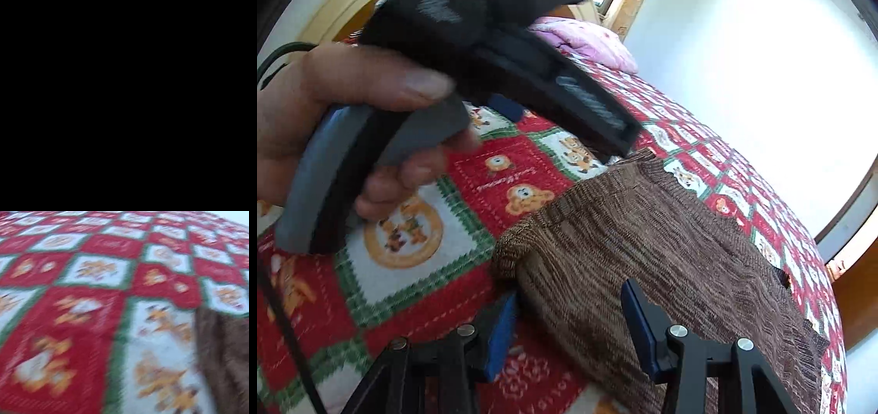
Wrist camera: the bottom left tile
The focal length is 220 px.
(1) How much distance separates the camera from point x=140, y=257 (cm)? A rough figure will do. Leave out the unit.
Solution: 34
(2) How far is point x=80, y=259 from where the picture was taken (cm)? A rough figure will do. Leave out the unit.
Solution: 31
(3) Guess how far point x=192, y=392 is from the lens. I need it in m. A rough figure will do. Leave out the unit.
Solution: 0.15
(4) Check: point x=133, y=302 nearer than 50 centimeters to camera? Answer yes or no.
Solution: Yes.
